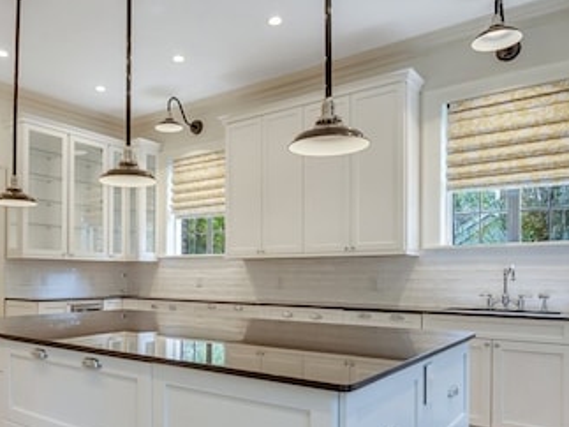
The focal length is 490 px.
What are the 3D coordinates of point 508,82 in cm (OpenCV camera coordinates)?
(162, -94, 418)

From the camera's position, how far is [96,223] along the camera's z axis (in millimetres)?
5330

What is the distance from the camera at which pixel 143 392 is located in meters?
1.51

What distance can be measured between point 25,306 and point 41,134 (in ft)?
5.78

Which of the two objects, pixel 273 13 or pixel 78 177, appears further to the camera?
pixel 78 177

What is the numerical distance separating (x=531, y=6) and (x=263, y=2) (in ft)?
6.30

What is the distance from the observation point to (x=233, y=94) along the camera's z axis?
5.51 m

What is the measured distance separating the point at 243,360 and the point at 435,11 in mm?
3424

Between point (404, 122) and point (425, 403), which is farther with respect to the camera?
point (404, 122)

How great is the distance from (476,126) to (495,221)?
76cm

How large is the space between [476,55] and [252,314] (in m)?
2.78

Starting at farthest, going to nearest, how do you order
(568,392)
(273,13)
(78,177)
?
(78,177) → (273,13) → (568,392)

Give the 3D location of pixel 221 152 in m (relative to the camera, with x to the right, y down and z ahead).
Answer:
(-0.75, -0.65, 5.59)

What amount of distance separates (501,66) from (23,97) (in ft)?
14.5

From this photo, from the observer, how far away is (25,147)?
4.70 meters

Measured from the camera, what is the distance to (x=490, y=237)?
13.7ft

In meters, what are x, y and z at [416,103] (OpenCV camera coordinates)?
(1.03, -0.87, 4.42)

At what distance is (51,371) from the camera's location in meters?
1.77

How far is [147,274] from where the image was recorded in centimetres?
598

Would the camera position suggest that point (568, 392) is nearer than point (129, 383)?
No

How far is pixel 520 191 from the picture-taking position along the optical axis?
413cm

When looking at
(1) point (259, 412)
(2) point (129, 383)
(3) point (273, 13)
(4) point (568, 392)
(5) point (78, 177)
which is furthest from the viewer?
(5) point (78, 177)

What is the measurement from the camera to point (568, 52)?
4021mm
